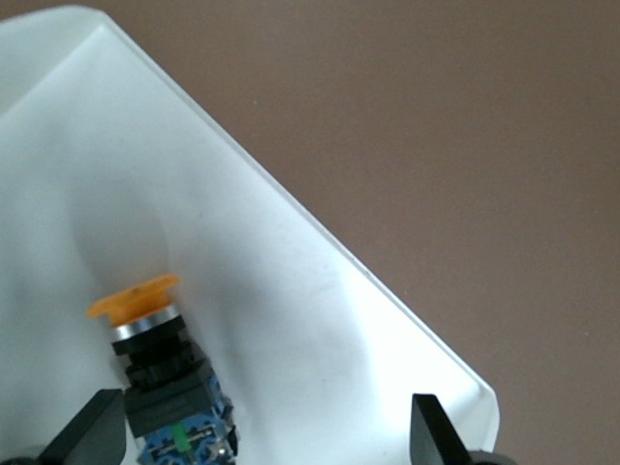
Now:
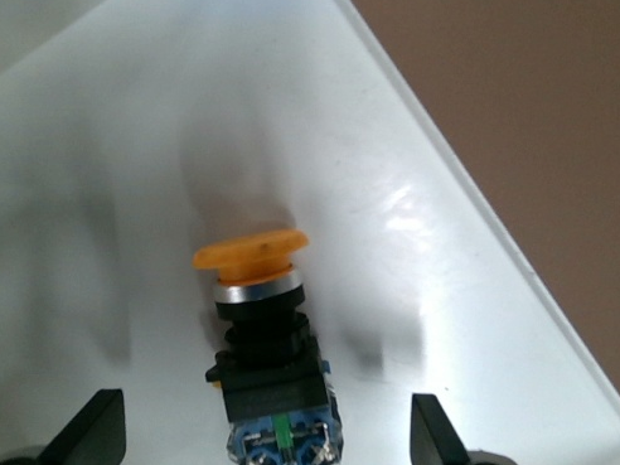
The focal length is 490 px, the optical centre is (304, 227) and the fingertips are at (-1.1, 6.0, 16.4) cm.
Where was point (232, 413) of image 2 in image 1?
[136, 431]
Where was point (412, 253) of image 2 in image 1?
[274, 273]
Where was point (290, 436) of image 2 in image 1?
[187, 440]
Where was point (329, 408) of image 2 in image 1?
[214, 410]
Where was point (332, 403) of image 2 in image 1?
[219, 407]
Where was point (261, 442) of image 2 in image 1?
[165, 451]
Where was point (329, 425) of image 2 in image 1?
[217, 424]
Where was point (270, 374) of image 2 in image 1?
[162, 392]
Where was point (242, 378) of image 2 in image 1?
[140, 400]
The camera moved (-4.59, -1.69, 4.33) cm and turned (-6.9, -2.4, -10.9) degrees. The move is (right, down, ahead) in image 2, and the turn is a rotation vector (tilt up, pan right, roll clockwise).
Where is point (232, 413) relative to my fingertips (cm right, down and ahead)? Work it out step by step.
Match in image 1: (136, 431)
Lens distortion: small
With the camera's turn undone = (136, 431) rotated by (6.9, 2.4, 10.9) degrees = (136, 332)
Shift in x = 136 - 232 = -96 px
Pixels from centre = 136 - 304 = -168 px
Depth = (focal length * move right - pixels from centre * move ahead) / shift = (490 * (-4.59) - (-168) * 4.33) / (-96) = (-2249.1 - (-727.44)) / (-96) = -1521.66 / (-96) = 15.9 cm
Right of the camera = (x - centre x) * depth / focal length = (232 - 304) * 15.9 / 490 = -2.3 cm
Down from the camera = (y - centre y) * depth / focal length = (413 - 227) * 15.9 / 490 = 6.0 cm
From the fingertips = (right, down, depth) - fingertips = (-2.3, 6.0, 15.9) - (-1.1, 6.0, 16.4) = (-1.2, 0.0, -0.5) cm
Between the fingers? yes
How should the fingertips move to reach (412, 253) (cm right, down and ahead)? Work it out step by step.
Match in image 1: (274, 273)
Lens distortion: small
With the camera's turn undone = (274, 273) rotated by (6.9, 2.4, 10.9) degrees = (292, 210)
Shift in x = 292 - 412 = -120 px
Pixels from centre = 292 - 304 = -12 px
Depth = (focal length * move right - pixels from centre * move ahead) / shift = (490 * (-4.59) - (-12) * 4.33) / (-120) = (-2249.1 - (-51.96)) / (-120) = -2197.14 / (-120) = 18.3 cm
Right of the camera = (x - centre x) * depth / focal length = (412 - 304) * 18.3 / 490 = 4.0 cm
Down from the camera = (y - centre y) * depth / focal length = (253 - 227) * 18.3 / 490 = 1.0 cm
From the fingertips = (right, down, depth) - fingertips = (4.0, 1.0, 18.3) - (-1.1, 6.0, 16.4) = (5.1, -5.0, 1.9) cm
Between the fingers? no
